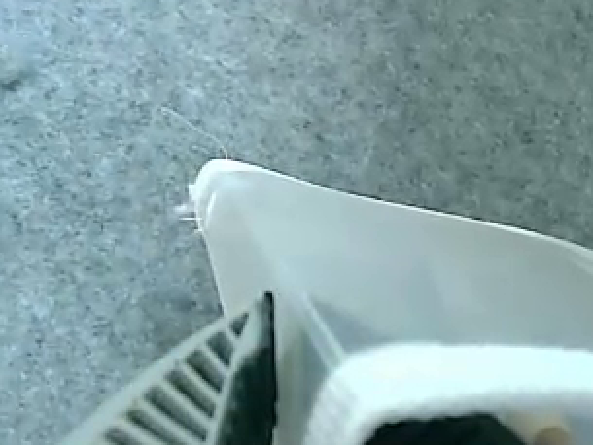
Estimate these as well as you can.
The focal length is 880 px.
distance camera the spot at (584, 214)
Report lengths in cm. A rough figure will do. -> Estimated at 37 cm.
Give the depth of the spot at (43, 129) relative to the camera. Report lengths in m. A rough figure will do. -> 0.32 m.
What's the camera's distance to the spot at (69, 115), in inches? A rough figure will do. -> Estimated at 13 in.
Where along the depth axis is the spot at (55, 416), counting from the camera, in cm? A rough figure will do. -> 28 cm from the camera.
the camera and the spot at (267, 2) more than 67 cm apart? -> no
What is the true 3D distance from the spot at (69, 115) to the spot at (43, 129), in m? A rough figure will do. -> Roughly 0.01 m in a straight line.
